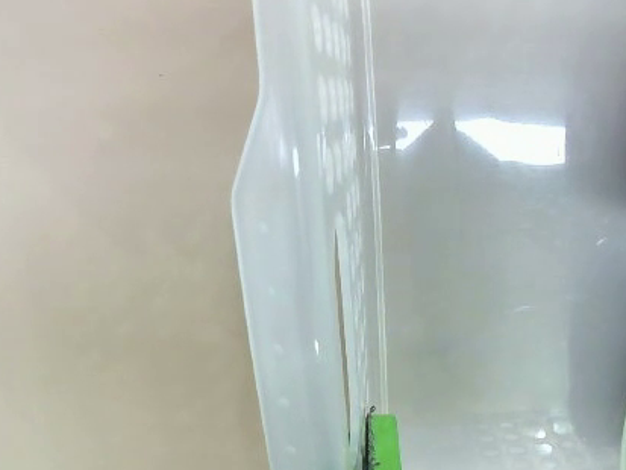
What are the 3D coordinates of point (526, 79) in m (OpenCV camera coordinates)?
(0.060, -0.045, 0.145)

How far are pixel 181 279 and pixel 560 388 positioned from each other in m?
0.134

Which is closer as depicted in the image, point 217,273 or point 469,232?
point 469,232

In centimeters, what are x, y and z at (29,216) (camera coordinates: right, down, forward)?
(-10.6, -0.9, 18.7)

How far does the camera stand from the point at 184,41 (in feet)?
0.531

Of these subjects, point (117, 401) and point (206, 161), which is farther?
point (117, 401)

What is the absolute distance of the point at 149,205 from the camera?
0.178 metres

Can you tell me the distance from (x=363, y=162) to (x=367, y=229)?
0.063 feet

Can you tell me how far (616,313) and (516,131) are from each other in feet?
0.219

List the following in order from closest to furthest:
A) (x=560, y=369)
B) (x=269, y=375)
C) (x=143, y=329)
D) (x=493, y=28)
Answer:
(x=269, y=375)
(x=493, y=28)
(x=560, y=369)
(x=143, y=329)

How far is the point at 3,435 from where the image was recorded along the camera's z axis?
0.221 metres

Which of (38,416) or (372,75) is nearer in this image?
(372,75)

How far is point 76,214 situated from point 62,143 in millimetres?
26

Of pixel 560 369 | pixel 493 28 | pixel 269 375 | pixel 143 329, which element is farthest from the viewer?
pixel 143 329

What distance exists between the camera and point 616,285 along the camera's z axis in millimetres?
153

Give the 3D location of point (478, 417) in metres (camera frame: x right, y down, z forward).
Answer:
(0.056, 0.061, 0.172)

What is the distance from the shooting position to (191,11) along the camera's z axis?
0.159 m

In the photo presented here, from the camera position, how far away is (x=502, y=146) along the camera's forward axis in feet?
0.491

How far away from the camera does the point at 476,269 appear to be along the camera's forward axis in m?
0.158

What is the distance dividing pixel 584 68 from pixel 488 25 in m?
0.031

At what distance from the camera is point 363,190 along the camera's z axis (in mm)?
153

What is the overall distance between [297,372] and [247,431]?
12.8cm

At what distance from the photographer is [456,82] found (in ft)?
0.479
